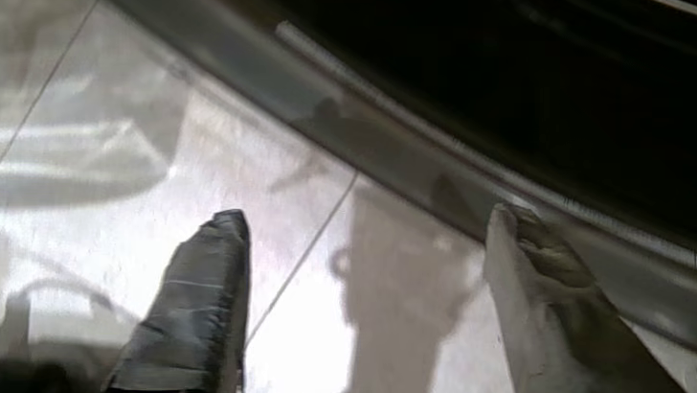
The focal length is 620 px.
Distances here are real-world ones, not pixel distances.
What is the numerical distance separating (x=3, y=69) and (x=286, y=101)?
1.521ft

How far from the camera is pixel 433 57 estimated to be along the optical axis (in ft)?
1.00

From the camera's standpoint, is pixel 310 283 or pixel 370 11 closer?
pixel 370 11

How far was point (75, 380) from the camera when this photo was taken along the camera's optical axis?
2.154 ft

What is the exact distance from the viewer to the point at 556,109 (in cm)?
29.8

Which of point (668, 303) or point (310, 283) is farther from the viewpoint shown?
point (310, 283)

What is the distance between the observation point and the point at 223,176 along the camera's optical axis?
0.66 m

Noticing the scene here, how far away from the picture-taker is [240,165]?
66.3cm

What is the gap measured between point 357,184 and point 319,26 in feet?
1.20

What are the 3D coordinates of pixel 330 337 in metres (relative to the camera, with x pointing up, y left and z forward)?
(-0.151, 0.019, 0.658)

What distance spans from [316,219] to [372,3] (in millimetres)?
382

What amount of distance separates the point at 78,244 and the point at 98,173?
0.263ft

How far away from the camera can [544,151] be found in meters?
0.30

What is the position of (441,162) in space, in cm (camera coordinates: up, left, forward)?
(1.9, -5.2, 35.7)

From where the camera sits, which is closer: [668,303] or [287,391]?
[668,303]

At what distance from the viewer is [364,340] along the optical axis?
2.159 feet

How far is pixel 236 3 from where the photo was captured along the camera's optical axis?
320mm

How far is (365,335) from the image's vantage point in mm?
658

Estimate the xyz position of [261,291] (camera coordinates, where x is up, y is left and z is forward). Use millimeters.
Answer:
(-102, 94, 661)

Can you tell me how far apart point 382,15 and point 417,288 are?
16.00 inches

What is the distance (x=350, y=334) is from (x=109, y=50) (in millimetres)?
398
